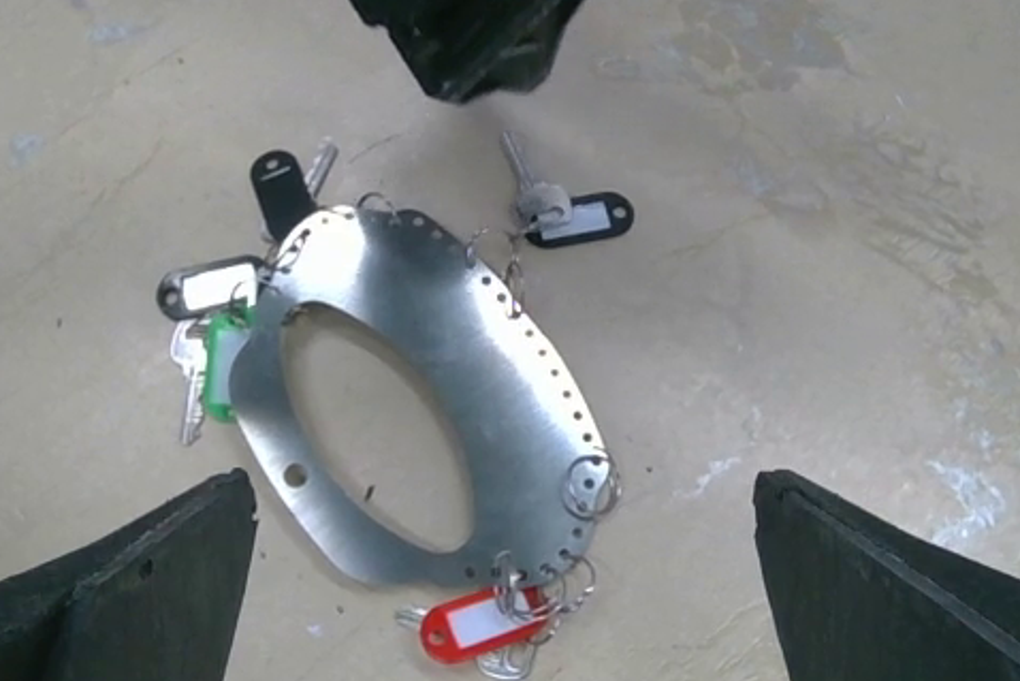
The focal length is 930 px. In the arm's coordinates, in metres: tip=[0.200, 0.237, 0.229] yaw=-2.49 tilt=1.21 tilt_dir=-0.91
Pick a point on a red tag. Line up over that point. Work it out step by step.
Red tag: pixel (464, 630)
Going straight down, the gripper lands at: (521, 606)
Gap right in the image ≈ -0.020 m
Gap up in the image ≈ -0.008 m
Image right, in the arm's axes = (cos(yaw), sin(yaw)) = (cos(-2.49), sin(-2.49)) = (-0.795, -0.606)
Image up, in the arm's axes = (-sin(yaw), cos(yaw)) = (0.606, -0.795)
Move = gap right · image right + gap up · image up = -0.020 · (-0.795, -0.606) + (-0.008) · (0.606, -0.795) = (0.011, 0.018) m
Goal = tip + move = (0.200, 0.237) + (0.011, 0.018) = (0.211, 0.255) m
Length of the move = √(0.011² + 0.018²) = 0.021 m
Lined up to begin with (within 0.02 m)? 0.021 ≥ 0.02, so no
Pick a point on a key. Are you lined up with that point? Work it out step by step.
Key: pixel (188, 334)
Going straight down, the gripper lands at: (521, 606)
Gap right in the image ≈ -0.138 m
Gap up in the image ≈ 0.109 m
Image right, in the arm's axes = (cos(yaw), sin(yaw)) = (cos(-2.49), sin(-2.49)) = (-0.795, -0.606)
Image up, in the arm's axes = (-sin(yaw), cos(yaw)) = (0.606, -0.795)
Move = gap right · image right + gap up · image up = -0.138 · (-0.795, -0.606) + 0.109 · (0.606, -0.795) = (0.176, -0.003) m
Goal = tip + move = (0.200, 0.237) + (0.176, -0.003) = (0.376, 0.234) m
Length of the move = √(0.176² + (-0.003)²) = 0.176 m
Lined up (within 0.02 m)? 0.176 ≥ 0.02, so no
